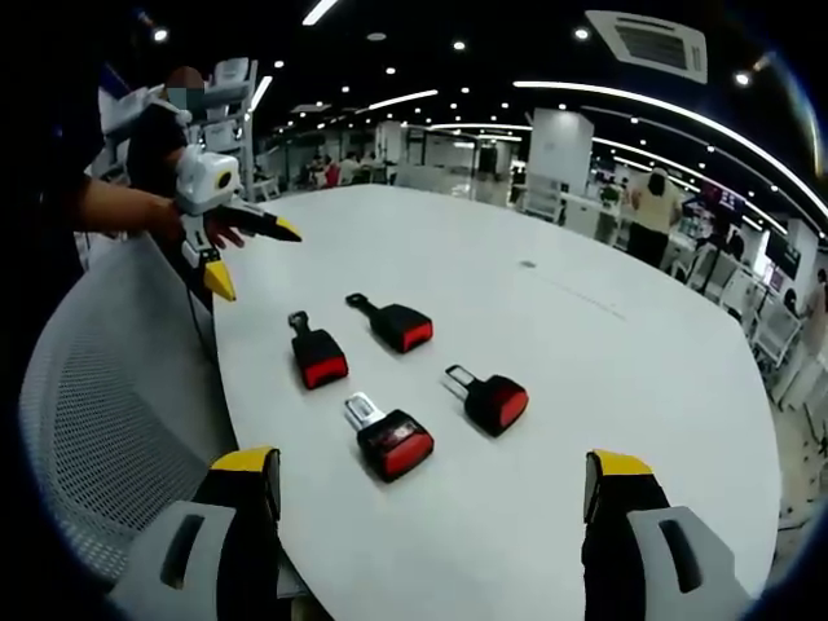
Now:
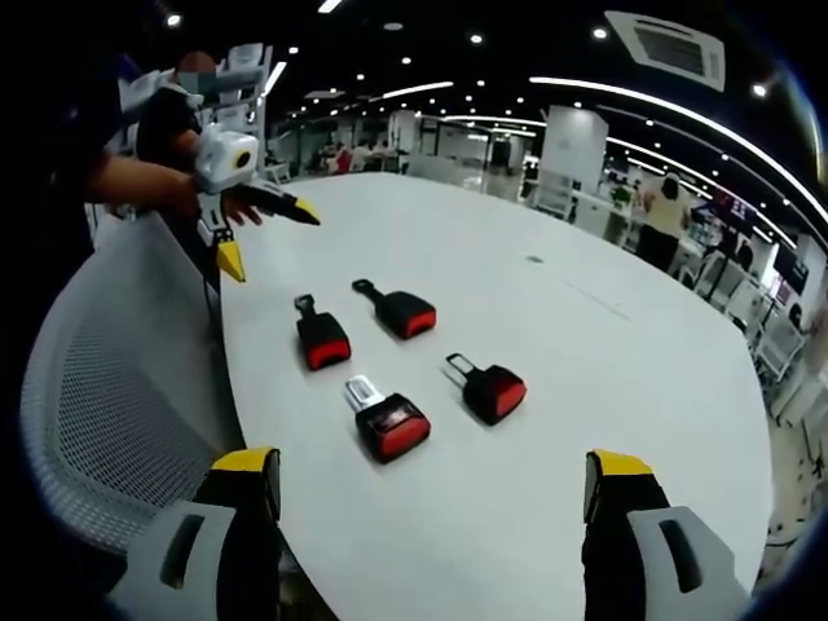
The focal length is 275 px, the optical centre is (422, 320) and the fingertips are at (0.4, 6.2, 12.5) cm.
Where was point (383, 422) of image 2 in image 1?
[385, 440]
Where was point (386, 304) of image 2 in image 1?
[381, 318]
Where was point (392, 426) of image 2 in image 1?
[395, 443]
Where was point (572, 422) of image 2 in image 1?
[575, 427]
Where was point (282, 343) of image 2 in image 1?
[278, 362]
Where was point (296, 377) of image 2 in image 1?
[294, 396]
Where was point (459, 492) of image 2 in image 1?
[467, 506]
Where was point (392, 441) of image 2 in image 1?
[396, 459]
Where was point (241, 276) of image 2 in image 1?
[231, 294]
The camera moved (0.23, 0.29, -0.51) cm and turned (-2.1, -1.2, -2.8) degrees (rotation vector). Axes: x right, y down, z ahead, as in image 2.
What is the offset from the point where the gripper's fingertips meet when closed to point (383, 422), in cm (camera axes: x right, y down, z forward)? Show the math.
Match in image 1: (385, 440)
Lens distortion: small
Without the rotation = (385, 440) rotated by (2.1, 1.2, 2.8) degrees = (386, 426)
Shift in y = 426 - 422 = 4 px, too small to triangulate
Estimated depth ~ 20.8 cm
Right of the camera ~ -3.2 cm
Down from the camera ~ 8.2 cm
Offset = (right, down, depth) - fingertips = (-3.2, 8.2, 20.8) - (0.4, 6.2, 12.5) = (-3.6, 2.0, 8.3) cm
Between the fingers? no
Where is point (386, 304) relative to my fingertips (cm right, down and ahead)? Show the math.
Match in image 1: (381, 318)
Lens distortion: small
Without the rotation = (381, 318) rotated by (2.1, 1.2, 2.8) degrees = (387, 306)
Shift in y = 306 - 304 = 2 px, too small to triangulate
Estimated depth ~ 34.3 cm
Right of the camera = (x - centre x) * depth / focal length = (386 - 422) * 34.3 / 275 = -4.5 cm
Down from the camera = (y - centre y) * depth / focal length = (304 - 320) * 34.3 / 275 = -2.0 cm
Offset = (right, down, depth) - fingertips = (-4.5, -2.0, 34.3) - (0.4, 6.2, 12.5) = (-4.9, -8.2, 21.8) cm
Between the fingers? no
